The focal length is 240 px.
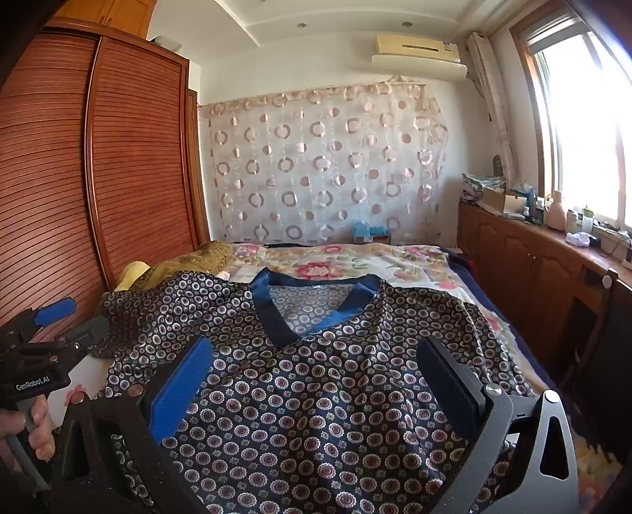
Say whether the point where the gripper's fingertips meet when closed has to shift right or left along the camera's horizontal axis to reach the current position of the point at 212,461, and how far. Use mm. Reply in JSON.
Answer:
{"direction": "left", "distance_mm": 90}

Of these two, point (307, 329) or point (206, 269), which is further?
point (206, 269)

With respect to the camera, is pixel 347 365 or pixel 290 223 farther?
pixel 290 223

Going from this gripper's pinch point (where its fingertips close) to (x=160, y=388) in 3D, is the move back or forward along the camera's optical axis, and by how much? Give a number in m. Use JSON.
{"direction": "back", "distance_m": 0.062}

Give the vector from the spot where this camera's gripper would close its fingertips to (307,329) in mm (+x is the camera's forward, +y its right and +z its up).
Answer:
(216, -14, -48)

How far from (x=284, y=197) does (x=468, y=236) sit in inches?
61.15

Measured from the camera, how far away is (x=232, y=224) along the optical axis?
2183mm

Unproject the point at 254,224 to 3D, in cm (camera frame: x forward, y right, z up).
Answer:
(214.4, -54.7, 40.6)

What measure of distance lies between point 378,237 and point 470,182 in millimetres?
880

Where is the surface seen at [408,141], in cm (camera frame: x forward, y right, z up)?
(167.2, 74.0, 102.8)

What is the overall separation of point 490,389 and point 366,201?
1.992 m

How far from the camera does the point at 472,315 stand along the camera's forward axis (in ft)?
1.014

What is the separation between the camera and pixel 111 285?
0.728m

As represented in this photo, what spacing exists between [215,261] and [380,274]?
74.1 centimetres

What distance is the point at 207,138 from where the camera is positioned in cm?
189.1

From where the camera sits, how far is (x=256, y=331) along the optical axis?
1.111 ft

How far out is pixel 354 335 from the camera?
0.311m

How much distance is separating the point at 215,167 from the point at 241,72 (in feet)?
3.201

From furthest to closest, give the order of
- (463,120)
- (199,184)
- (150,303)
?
(199,184)
(463,120)
(150,303)

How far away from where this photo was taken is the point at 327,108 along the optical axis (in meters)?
1.680

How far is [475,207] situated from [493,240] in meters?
0.362

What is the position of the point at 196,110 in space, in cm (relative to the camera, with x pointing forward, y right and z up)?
(174.5, -111.7, 150.1)

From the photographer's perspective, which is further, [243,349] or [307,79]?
[307,79]

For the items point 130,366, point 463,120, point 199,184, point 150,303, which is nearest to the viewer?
point 130,366

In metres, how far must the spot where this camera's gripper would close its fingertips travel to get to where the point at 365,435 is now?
0.122

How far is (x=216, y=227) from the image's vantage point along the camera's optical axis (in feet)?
7.306

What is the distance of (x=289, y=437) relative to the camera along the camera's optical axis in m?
0.181
